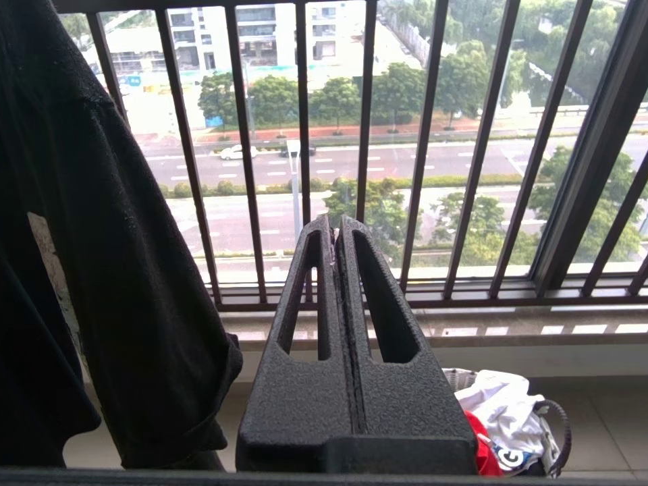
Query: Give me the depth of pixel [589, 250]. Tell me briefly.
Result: Pixel [589, 250] has a depth from the camera of 119.3 centimeters.
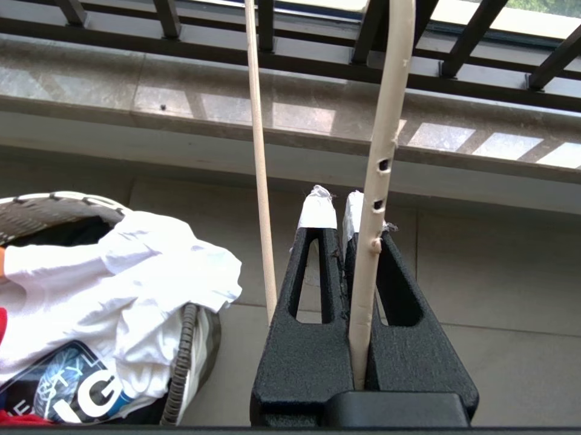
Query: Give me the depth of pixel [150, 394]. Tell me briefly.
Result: Pixel [150, 394] has a depth from the camera of 39.3 centimeters.
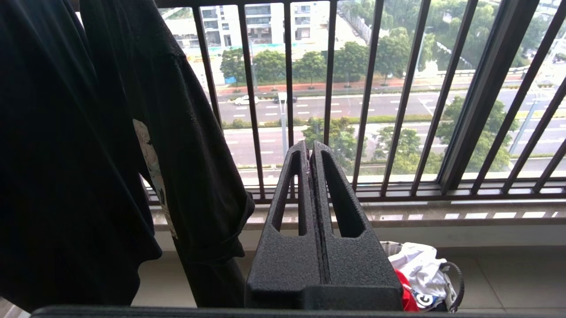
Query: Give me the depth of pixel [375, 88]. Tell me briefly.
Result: Pixel [375, 88] has a depth from the camera of 93.0 centimeters.
